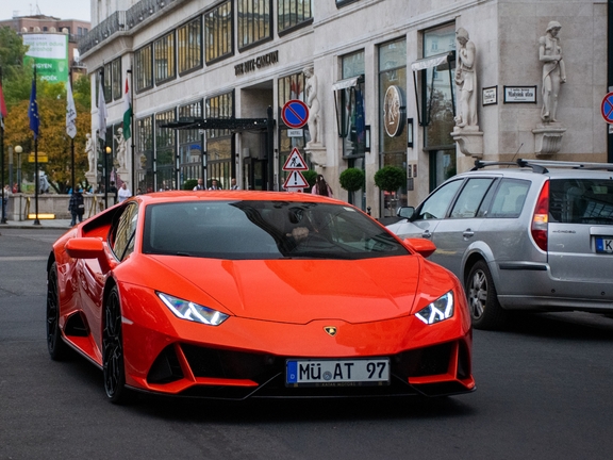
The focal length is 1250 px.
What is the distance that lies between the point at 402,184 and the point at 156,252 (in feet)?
87.0

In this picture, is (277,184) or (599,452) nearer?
(599,452)

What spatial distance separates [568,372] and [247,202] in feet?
8.66

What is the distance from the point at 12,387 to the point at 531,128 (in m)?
21.7

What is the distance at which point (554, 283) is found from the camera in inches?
444

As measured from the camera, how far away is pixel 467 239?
41.4 ft

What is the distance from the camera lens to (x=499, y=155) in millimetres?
28151

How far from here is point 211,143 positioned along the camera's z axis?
5591 cm

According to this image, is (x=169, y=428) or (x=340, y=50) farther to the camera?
(x=340, y=50)

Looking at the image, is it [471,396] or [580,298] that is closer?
[471,396]

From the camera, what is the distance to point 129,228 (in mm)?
7979

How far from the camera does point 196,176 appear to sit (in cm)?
5873

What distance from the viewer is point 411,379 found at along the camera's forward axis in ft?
21.4

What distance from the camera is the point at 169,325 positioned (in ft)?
21.1

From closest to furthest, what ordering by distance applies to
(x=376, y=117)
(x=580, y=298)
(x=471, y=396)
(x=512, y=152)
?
(x=471, y=396) → (x=580, y=298) → (x=512, y=152) → (x=376, y=117)

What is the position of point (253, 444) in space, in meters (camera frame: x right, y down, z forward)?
(-0.25, 1.01, 5.89)

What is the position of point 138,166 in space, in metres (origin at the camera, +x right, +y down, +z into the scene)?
(-9.44, -3.57, 70.40)

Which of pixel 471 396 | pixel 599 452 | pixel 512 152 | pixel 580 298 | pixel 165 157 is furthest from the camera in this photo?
pixel 165 157

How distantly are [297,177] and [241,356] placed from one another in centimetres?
2142

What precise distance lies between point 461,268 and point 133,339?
6.53 m

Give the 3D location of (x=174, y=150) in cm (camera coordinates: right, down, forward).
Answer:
(-658, -394, 6206)

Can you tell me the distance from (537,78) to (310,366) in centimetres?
2295

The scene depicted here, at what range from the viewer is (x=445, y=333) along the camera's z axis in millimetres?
6646
